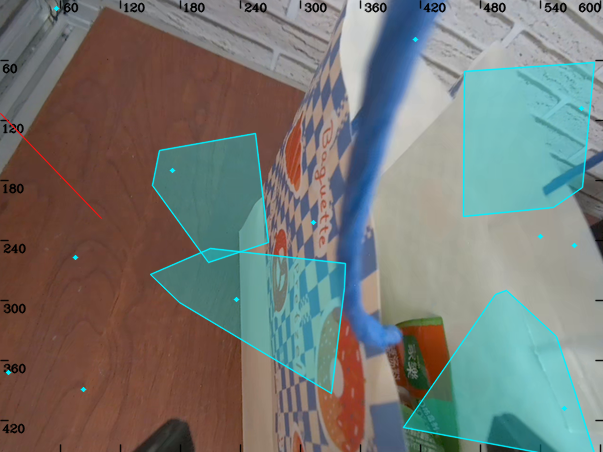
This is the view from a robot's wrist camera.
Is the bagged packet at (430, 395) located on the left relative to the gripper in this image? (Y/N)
N

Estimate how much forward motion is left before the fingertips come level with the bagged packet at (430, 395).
0.123 m

